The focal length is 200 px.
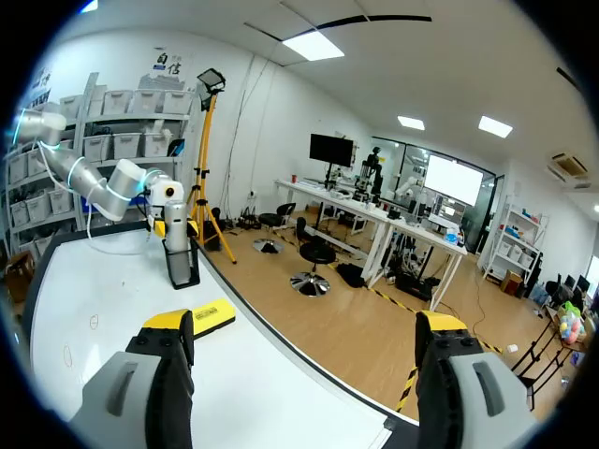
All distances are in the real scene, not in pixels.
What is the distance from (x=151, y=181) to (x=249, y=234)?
2.231 meters

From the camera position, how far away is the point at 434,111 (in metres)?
2.612

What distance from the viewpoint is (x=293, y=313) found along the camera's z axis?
1.414 m

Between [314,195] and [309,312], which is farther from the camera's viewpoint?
[314,195]

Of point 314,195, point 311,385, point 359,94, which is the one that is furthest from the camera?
point 359,94

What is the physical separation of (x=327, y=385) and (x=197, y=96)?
2.727 m

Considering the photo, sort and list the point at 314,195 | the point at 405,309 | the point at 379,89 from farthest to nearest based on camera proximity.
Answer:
the point at 379,89, the point at 314,195, the point at 405,309

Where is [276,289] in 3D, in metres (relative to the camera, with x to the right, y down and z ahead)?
(-0.244, 0.528, 1.657)

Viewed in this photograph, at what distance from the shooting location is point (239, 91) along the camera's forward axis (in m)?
2.158

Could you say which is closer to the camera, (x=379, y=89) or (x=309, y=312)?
(x=309, y=312)

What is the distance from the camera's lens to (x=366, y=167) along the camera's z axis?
11.027ft

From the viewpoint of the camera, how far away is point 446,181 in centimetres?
155.6

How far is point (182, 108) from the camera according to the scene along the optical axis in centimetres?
130.2

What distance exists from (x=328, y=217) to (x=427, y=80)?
313.3 centimetres

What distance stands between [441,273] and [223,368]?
128.53 inches

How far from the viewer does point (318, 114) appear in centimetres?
347.8

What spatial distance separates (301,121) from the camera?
3.229 metres

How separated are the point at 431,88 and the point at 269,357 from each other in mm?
3445

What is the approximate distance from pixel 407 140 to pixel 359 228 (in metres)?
3.327

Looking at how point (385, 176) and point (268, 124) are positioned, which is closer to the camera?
point (268, 124)

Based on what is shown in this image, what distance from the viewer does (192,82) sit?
1544 millimetres

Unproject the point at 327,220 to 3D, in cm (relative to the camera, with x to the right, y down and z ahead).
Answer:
(44.2, -17.2, 385.9)

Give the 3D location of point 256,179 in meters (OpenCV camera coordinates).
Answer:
(-0.751, -0.787, 2.984)
